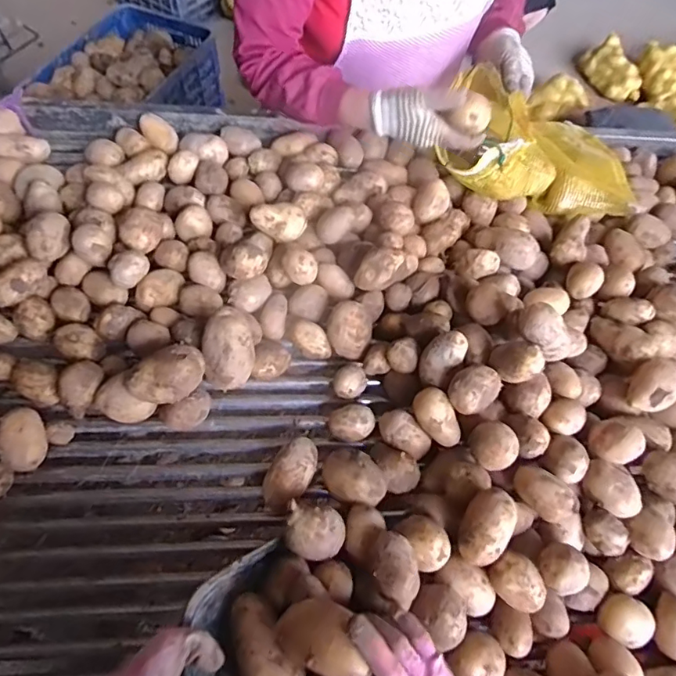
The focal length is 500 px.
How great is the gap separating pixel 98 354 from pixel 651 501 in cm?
75.5

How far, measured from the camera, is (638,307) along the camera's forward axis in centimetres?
74.1

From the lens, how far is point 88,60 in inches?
58.88

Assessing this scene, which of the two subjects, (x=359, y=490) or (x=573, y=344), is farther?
(x=573, y=344)

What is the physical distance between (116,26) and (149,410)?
161.7 cm

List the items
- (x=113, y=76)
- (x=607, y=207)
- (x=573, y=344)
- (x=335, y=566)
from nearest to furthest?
(x=335, y=566)
(x=573, y=344)
(x=607, y=207)
(x=113, y=76)

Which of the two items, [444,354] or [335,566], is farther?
[444,354]

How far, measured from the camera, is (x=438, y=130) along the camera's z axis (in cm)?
67.5

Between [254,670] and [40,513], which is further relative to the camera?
[40,513]

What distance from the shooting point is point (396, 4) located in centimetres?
71.6

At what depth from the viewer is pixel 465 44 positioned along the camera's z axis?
826 millimetres

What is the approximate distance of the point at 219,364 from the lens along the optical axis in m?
0.641

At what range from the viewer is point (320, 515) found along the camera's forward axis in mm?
546

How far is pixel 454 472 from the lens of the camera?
592mm

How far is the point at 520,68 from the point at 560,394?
49.5 centimetres

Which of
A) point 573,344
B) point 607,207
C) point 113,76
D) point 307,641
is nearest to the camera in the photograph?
point 307,641

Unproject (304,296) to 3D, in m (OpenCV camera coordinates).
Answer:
(-0.050, -0.063, 0.750)

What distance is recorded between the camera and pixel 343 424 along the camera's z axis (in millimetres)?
650

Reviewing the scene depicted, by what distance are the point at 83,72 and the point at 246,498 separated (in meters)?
1.416

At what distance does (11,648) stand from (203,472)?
26.5cm

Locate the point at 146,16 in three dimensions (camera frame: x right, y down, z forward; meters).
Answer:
(-0.646, -1.087, 1.691)

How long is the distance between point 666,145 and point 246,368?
39.04 inches

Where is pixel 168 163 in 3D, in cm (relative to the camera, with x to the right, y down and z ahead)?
(-28.7, -29.5, 84.9)
